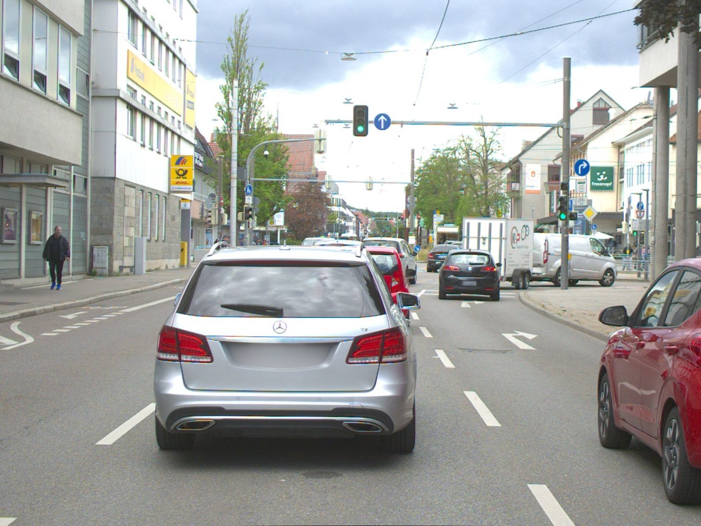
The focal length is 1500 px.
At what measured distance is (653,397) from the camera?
9.97 metres

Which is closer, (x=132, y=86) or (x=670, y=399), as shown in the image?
(x=670, y=399)

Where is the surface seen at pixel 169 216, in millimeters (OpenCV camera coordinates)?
(-7815, -1986, 64961)

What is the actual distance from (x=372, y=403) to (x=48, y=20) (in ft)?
109

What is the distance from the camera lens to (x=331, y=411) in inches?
369

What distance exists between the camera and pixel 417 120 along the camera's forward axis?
50507mm

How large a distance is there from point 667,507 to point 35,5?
33.1 m

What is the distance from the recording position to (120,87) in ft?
176

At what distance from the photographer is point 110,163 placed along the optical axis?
53.6 m

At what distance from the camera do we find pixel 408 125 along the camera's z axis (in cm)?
5064

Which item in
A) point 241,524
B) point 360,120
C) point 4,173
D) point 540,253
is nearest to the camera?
point 241,524

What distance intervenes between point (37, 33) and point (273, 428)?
31981mm

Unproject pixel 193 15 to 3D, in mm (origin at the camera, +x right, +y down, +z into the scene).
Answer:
(-7533, -11775, 71913)

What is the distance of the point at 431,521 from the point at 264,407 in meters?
1.60

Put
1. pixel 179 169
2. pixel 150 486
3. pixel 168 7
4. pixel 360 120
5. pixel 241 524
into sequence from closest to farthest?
1. pixel 241 524
2. pixel 150 486
3. pixel 360 120
4. pixel 168 7
5. pixel 179 169

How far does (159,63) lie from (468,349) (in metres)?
40.3

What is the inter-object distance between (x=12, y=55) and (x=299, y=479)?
2908 cm

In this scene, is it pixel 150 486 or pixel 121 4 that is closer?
pixel 150 486

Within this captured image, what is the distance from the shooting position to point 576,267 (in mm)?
50498

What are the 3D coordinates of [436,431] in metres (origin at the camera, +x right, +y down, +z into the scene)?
(0.69, 1.34, 12.02)

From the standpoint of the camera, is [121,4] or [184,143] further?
[184,143]

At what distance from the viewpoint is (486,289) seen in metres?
41.9

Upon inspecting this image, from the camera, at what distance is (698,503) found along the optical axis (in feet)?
27.8
